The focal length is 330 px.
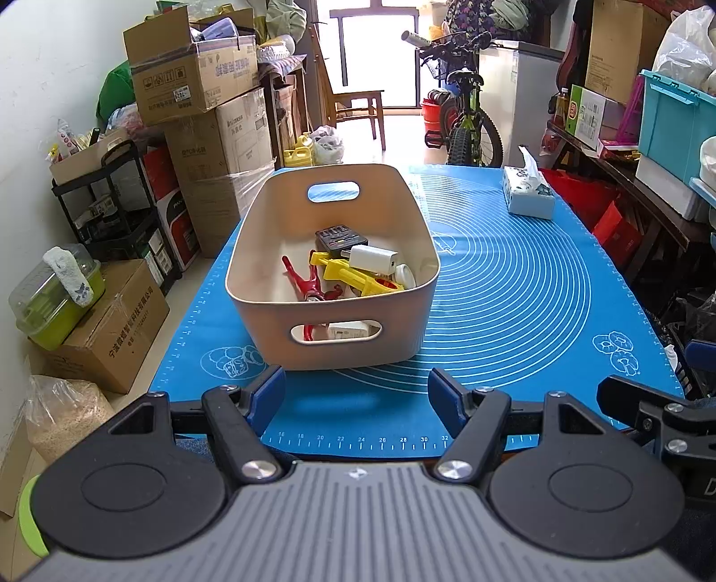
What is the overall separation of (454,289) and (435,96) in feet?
6.995

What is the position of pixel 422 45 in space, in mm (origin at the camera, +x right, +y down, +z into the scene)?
(304, -1163, 1235)

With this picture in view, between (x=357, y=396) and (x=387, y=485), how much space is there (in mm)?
285

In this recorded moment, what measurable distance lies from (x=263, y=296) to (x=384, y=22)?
10.713 ft

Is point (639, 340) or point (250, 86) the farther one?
point (250, 86)

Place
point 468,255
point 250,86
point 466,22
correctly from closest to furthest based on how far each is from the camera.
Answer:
point 468,255, point 250,86, point 466,22

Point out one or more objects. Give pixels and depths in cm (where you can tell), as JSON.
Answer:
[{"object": "black shelf", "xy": [112, 200]}, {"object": "red clip", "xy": [309, 282], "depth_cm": 41.6}, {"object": "white charger", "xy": [374, 259], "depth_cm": 35.7}, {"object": "beige basket", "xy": [269, 224], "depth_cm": 46.9}, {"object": "tissue box", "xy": [528, 193], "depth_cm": 54.7}, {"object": "blue mat", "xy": [514, 291], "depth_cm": 42.9}]

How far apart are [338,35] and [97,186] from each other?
263.4 cm

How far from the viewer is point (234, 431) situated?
0.071m

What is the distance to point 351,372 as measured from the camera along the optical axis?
0.352m

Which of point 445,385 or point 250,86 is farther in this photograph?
point 250,86

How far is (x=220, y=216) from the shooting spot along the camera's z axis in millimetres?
1183

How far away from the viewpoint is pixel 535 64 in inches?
44.88

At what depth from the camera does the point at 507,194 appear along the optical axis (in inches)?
23.72

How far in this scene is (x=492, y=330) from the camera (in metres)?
0.382

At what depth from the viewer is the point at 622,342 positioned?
34.3 cm

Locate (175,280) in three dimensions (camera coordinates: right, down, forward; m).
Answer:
(-0.749, -0.057, 1.232)

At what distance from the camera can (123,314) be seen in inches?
33.07
